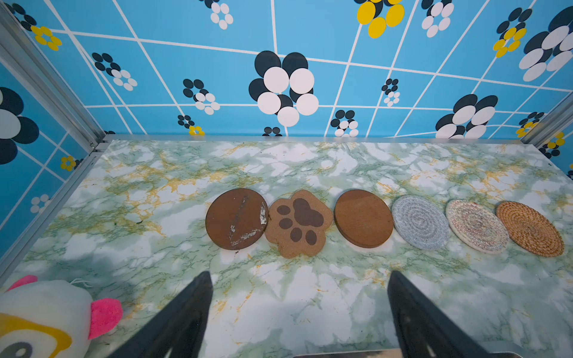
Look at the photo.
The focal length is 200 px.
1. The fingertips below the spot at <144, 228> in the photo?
Yes.
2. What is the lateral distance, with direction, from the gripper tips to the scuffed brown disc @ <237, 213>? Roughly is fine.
Left 108 millimetres.
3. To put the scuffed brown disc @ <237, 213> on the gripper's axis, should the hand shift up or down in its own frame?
Down.
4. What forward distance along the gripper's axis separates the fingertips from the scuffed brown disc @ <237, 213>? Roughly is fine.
235 millimetres.
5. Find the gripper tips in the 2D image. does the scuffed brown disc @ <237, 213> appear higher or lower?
Higher.
